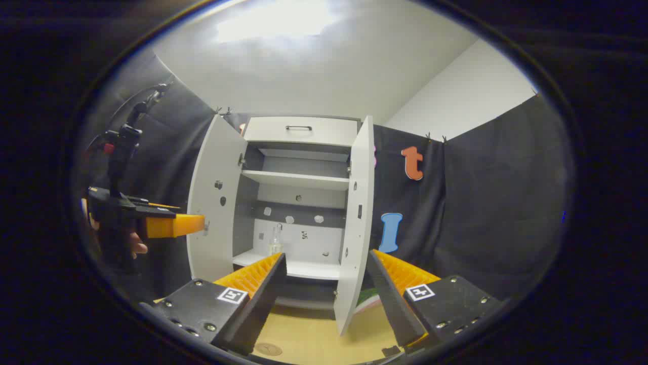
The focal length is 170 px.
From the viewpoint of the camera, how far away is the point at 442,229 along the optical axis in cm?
88.7

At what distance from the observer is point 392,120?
7.661 ft

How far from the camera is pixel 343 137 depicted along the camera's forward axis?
67.6cm

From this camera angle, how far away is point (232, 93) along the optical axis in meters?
1.839

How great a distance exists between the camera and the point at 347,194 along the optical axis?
0.886 m

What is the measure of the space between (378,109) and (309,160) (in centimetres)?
211.1

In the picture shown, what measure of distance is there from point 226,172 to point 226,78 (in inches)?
86.48

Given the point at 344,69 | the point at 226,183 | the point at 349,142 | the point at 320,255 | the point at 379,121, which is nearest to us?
the point at 226,183

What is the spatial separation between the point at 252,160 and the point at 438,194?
3.992 ft

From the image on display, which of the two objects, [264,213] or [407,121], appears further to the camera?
[407,121]

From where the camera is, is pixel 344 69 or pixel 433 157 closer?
pixel 433 157

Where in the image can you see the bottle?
(276,243)

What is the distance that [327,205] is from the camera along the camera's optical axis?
2.934 feet

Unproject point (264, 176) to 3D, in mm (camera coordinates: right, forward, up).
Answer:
(-263, 680, 52)

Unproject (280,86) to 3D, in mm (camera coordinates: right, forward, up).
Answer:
(-628, 1857, 1621)

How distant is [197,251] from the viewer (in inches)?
13.32

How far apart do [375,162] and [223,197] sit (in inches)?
35.03

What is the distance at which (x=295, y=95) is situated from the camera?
2.075 metres
